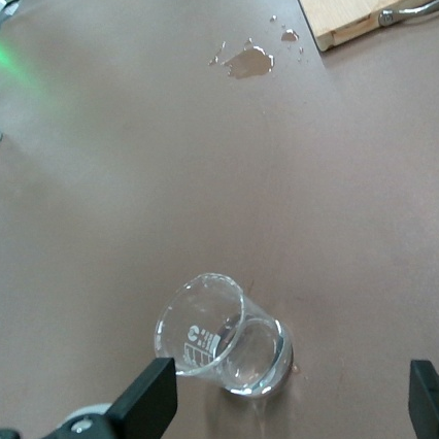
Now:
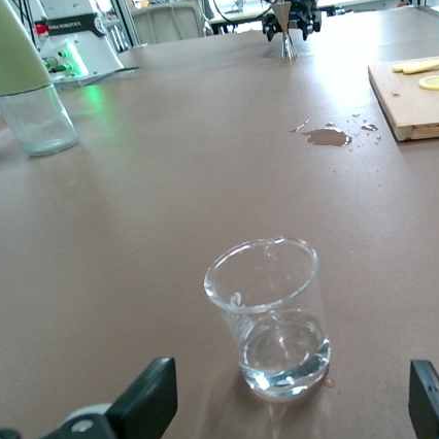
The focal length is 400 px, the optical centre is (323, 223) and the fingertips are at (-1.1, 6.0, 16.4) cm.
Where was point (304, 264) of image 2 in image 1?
[240, 288]
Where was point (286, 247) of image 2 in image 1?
[220, 278]
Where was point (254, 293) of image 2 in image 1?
[207, 323]
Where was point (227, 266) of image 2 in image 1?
[175, 310]
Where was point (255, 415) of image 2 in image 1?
[243, 413]
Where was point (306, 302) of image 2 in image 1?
[256, 315]
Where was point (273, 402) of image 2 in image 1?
[255, 398]
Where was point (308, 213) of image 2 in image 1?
[247, 179]
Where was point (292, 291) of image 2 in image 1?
[238, 313]
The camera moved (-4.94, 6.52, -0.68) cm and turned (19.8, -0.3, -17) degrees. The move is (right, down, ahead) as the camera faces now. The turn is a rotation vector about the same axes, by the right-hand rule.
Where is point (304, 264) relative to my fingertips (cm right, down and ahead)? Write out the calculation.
In image 1: (240, 288)
Lens distortion: small
Without the rotation = (240, 288) rotated by (-19.8, 0.3, 17) degrees = (194, 410)
Parallax in y = 410 - 264 = 146 px
Pixels from centre = 410 - 223 = 187 px
Depth = (focal length · move down - pixels from centre · move ahead) / parallax = (400 · 6.52 - 187 · (-0.68)) / 146 = (2608 - (-127.16)) / 146 = 2735.16 / 146 = 18.7 cm
Right of the camera = (x - centre x) · depth / focal length = (304 - 323) · 18.7 / 400 = -0.9 cm
Down from the camera = (y - centre y) · depth / focal length = (264 - 223) · 18.7 / 400 = 1.9 cm
From the fingertips = (right, down, depth) - fingertips = (-0.9, 1.9, 18.7) - (-1.1, 6.0, 16.4) = (0.2, -4.1, 2.3) cm
If I closed now, would that point be between the fingertips? no
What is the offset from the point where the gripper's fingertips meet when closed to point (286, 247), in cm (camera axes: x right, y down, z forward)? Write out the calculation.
In image 1: (220, 278)
Lens distortion: small
Without the rotation = (220, 278) rotated by (-19.8, 0.3, 17) degrees = (177, 392)
Parallax in y = 392 - 247 = 145 px
Pixels from centre = 392 - 223 = 169 px
Depth = (focal length · move down - pixels from centre · move ahead) / parallax = (400 · 6.52 - 169 · (-0.68)) / 145 = (2608 - (-114.92)) / 145 = 2722.92 / 145 = 18.8 cm
Right of the camera = (x - centre x) · depth / focal length = (286 - 323) · 18.8 / 400 = -1.7 cm
Down from the camera = (y - centre y) · depth / focal length = (247 - 223) · 18.8 / 400 = 1.1 cm
From the fingertips = (right, down, depth) - fingertips = (-1.7, 1.1, 18.8) - (-1.1, 6.0, 16.4) = (-0.6, -4.9, 2.4) cm
If I closed now, would that point be between the fingertips? no
